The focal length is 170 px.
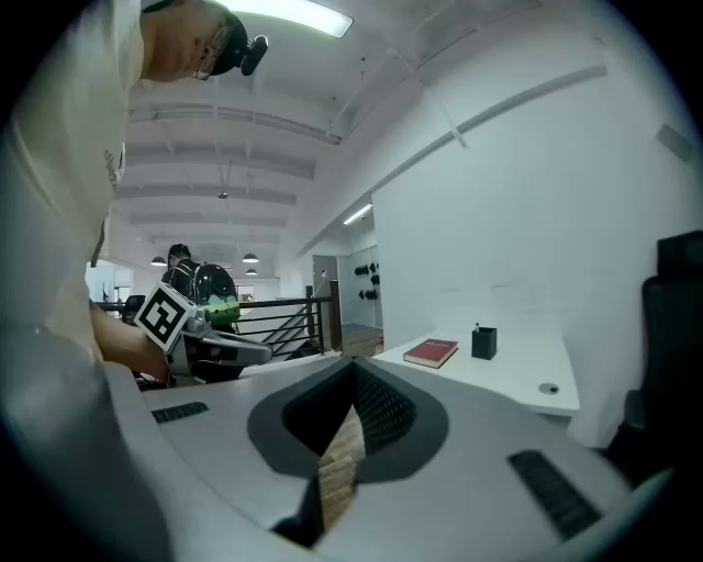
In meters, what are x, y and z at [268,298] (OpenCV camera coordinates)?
(-2.870, 0.636, 5.341)

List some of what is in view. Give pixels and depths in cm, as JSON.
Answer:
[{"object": "pen", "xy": [477, 328], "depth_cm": 57.9}]

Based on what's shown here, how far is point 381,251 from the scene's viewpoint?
153.4cm

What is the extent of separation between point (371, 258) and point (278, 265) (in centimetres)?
327.0

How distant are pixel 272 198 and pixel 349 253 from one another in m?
2.578

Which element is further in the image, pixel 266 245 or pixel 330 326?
pixel 266 245

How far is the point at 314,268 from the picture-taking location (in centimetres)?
454.7

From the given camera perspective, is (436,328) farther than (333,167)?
No

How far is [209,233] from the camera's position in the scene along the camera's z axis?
159.52 inches

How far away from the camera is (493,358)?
496 millimetres

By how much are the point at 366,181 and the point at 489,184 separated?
3.930ft

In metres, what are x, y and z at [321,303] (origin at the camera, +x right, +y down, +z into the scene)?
(-0.458, 0.356, 2.425)

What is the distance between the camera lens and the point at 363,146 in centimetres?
163.2

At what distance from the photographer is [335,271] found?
188.00 inches

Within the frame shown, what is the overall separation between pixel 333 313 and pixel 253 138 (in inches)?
121.90

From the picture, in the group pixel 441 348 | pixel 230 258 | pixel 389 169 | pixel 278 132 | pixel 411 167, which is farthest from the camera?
pixel 230 258

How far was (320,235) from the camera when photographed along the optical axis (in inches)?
110.23

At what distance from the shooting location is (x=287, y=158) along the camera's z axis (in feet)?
8.519
